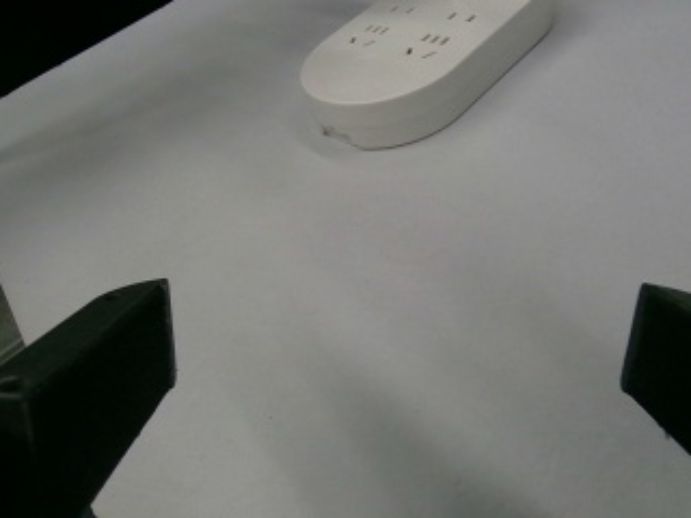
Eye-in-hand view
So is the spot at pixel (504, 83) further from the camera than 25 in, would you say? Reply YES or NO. NO
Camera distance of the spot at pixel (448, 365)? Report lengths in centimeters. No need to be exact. 17 cm
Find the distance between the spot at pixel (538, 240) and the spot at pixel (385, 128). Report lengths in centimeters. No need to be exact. 10 cm
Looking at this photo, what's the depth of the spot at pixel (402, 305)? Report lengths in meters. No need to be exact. 0.19 m
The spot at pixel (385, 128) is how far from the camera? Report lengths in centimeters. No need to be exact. 24 cm
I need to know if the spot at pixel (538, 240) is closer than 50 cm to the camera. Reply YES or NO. YES
